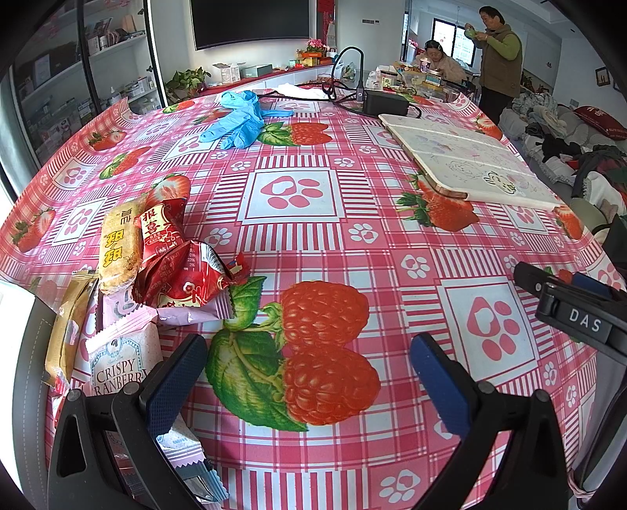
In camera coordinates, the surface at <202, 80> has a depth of 48.8 inches.
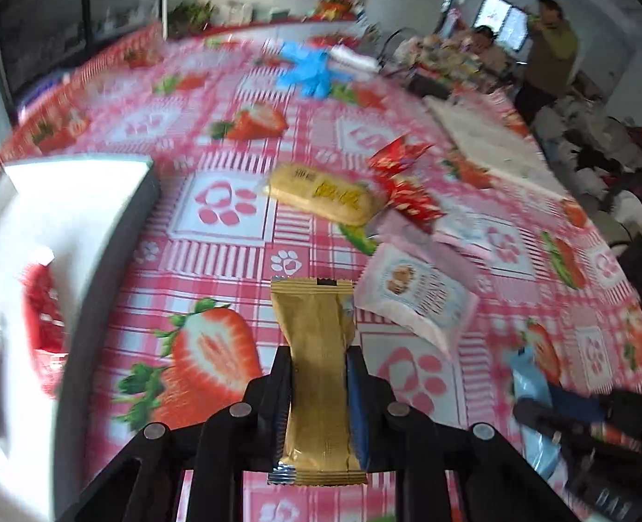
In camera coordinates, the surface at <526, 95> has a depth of 40.8 inches.
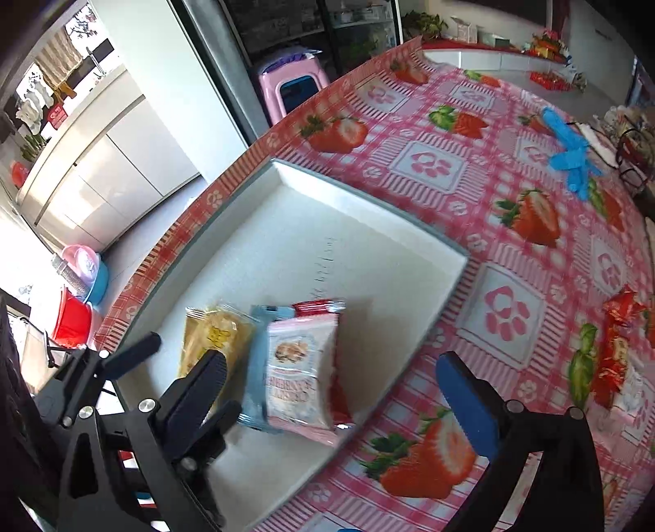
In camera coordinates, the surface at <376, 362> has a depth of 6.4 inches.
